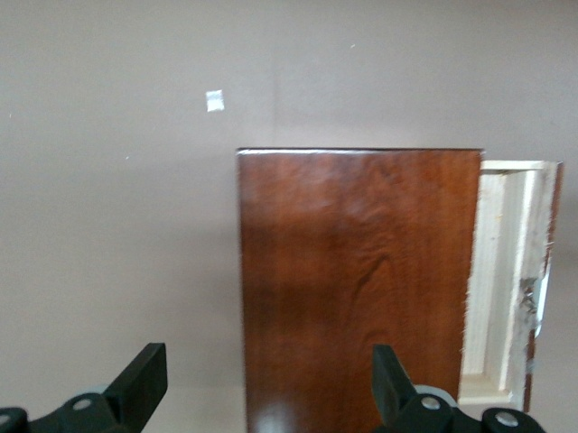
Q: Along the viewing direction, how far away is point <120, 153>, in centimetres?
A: 54.8 cm
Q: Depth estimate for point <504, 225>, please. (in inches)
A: 18.0 in
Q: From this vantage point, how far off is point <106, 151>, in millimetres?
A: 546 mm
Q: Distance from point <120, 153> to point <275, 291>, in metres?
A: 0.353 m
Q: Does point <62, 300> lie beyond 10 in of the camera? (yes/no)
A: yes
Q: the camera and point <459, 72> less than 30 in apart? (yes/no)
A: yes
